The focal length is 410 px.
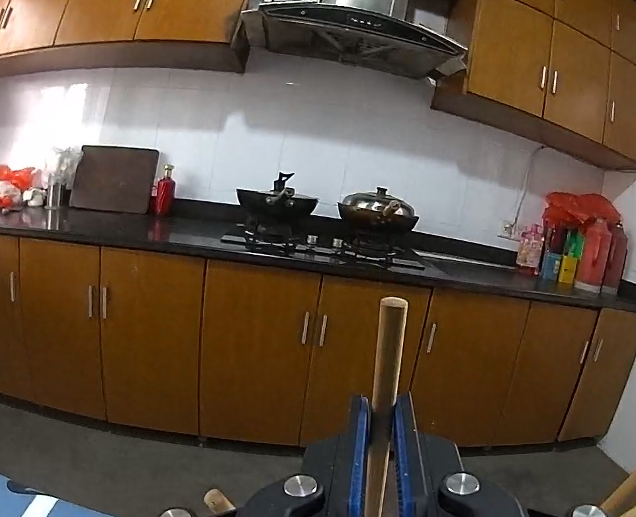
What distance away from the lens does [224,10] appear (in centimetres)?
133.2

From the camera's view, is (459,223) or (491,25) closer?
(491,25)

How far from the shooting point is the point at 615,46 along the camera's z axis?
4.743 feet

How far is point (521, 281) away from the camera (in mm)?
1584

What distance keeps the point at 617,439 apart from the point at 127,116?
2.894 m

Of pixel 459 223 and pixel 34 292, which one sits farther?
pixel 459 223

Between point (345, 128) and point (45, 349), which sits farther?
point (345, 128)

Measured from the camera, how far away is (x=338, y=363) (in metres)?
1.384

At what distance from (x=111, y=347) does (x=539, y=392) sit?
5.601 feet

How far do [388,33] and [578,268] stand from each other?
1402mm

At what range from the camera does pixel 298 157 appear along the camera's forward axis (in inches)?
71.60

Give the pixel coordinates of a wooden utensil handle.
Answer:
(387,349)

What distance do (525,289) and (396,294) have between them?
52.9 cm

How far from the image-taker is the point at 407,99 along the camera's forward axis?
1814mm

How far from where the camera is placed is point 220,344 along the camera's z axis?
1337mm

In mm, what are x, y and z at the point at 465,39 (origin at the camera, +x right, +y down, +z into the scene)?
(588, -961, 1496)

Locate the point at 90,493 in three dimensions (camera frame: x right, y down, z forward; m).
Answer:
(-0.778, 0.720, 1.020)

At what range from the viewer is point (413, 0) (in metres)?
1.729
